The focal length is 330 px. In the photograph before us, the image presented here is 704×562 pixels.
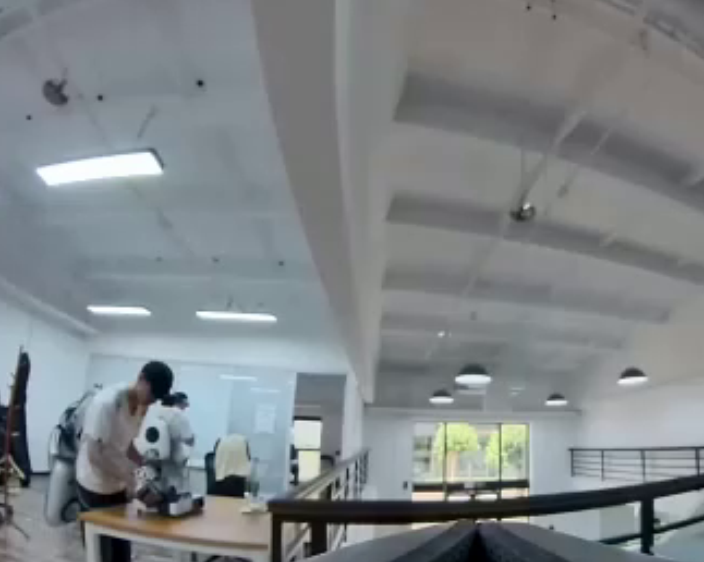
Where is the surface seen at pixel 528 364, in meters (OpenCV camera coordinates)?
(3.733, 1.731, 6.204)

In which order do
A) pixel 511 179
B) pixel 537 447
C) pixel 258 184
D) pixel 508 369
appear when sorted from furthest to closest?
pixel 508 369 > pixel 537 447 > pixel 258 184 > pixel 511 179

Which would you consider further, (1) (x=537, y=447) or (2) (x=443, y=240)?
(1) (x=537, y=447)

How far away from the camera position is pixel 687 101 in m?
1.607

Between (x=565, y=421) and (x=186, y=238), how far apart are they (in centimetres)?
749.2

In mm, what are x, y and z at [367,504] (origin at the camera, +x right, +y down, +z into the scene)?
(8, 744, 971)

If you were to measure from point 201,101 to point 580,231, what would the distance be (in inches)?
162.84

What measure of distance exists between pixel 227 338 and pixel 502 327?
4957 millimetres

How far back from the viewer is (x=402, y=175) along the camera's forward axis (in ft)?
11.196

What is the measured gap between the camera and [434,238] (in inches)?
160.64

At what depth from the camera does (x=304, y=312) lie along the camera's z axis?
234.96 inches

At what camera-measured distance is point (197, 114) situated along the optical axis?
2.901 metres

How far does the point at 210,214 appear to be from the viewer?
164.50 inches

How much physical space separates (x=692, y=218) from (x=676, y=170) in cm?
98.4

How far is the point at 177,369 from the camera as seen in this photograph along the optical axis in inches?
219.20

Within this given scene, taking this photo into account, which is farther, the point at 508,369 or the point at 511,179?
the point at 508,369

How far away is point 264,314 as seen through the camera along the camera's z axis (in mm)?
4981

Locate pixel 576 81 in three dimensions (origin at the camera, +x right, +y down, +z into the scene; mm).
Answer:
(1458, -1559, 1939)

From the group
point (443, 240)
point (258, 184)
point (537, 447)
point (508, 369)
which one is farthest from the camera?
point (508, 369)

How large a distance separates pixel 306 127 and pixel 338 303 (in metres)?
1.440

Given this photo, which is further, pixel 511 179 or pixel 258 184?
pixel 258 184

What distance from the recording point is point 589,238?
11.390ft

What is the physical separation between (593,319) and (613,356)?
118.4 cm
